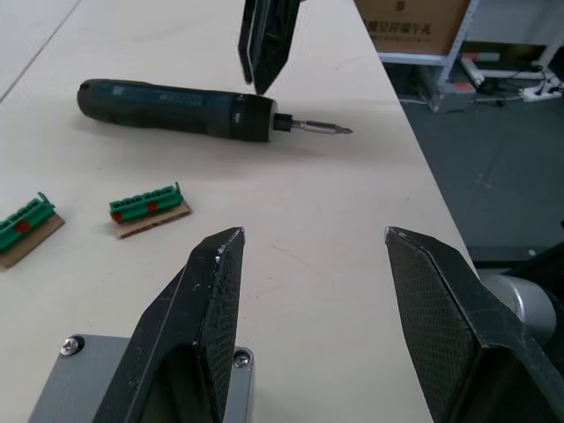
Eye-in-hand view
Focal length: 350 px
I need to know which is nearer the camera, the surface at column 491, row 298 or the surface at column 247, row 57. surface at column 491, row 298
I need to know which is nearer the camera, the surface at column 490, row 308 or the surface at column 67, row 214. surface at column 490, row 308
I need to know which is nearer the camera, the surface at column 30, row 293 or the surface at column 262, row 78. surface at column 30, row 293
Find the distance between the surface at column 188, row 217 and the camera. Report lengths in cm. 24.6
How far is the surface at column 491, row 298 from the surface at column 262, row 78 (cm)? 24.1
